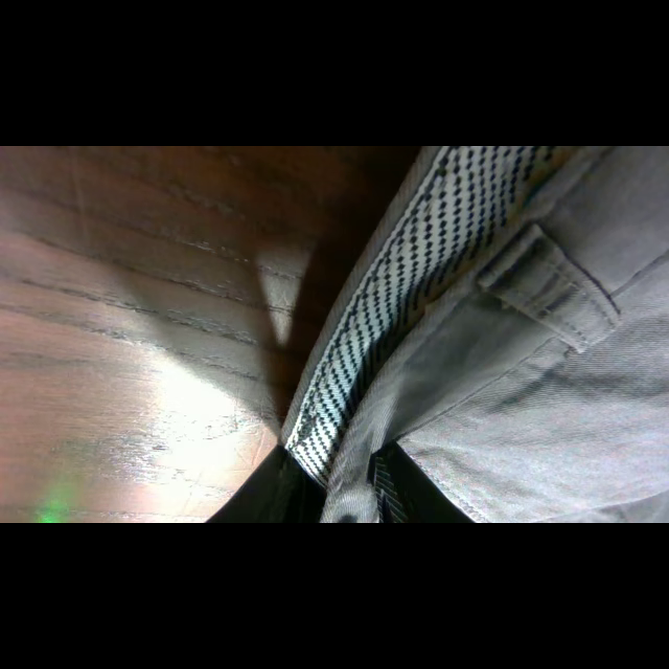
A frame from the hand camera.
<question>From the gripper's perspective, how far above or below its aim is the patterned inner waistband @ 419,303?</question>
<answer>Up 0.05 m.</answer>
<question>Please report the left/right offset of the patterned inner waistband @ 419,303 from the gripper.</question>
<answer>Right 0.02 m.</answer>
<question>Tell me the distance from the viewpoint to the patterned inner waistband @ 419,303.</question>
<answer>0.07 m.</answer>
